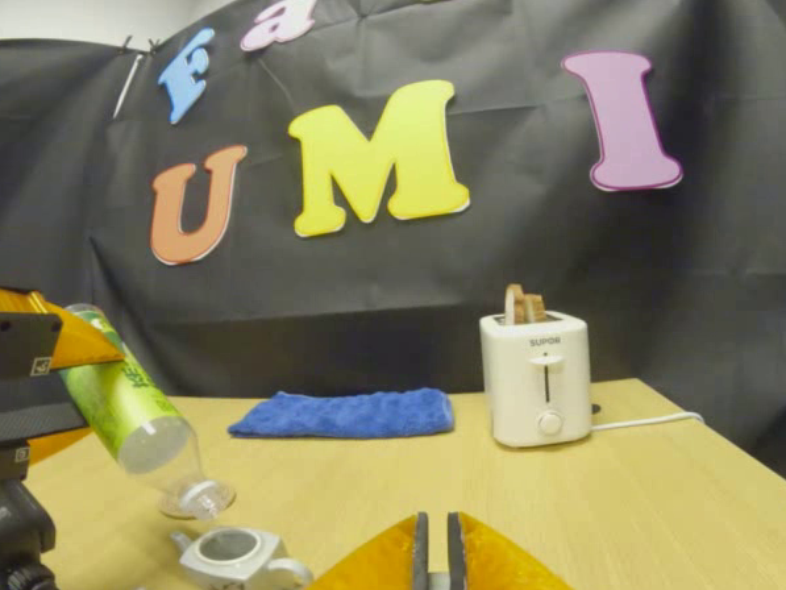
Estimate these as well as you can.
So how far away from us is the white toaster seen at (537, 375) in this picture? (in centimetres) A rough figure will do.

47 cm

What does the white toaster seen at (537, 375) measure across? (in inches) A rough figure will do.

5 in

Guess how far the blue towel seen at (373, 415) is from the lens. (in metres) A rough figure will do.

0.63 m

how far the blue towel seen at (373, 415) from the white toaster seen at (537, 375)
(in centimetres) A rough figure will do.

28 cm

